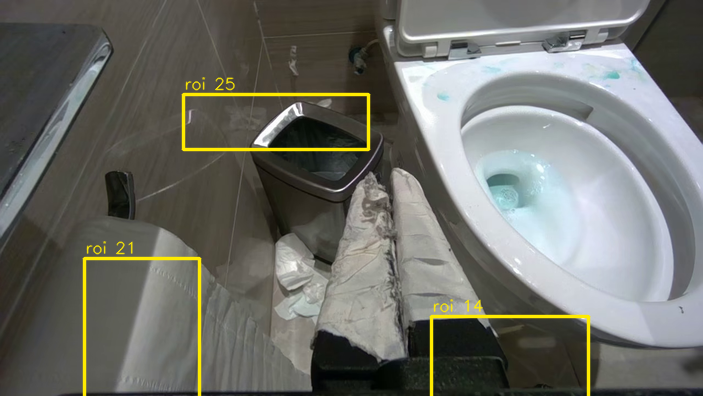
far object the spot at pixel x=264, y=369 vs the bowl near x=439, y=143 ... The bowl near x=439, y=143
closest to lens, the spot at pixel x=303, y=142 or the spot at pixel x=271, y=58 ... The spot at pixel x=303, y=142
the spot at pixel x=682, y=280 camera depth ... 43.3 cm
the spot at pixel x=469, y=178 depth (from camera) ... 47.7 cm
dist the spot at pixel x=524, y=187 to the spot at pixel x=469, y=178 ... 28.1 cm
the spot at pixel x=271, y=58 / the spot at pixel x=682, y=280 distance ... 100.0 cm
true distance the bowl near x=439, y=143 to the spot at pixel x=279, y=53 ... 68.1 cm
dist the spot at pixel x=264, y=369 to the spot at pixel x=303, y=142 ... 51.8 cm
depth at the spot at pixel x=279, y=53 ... 100.7 cm
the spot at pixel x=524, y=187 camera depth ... 69.5 cm
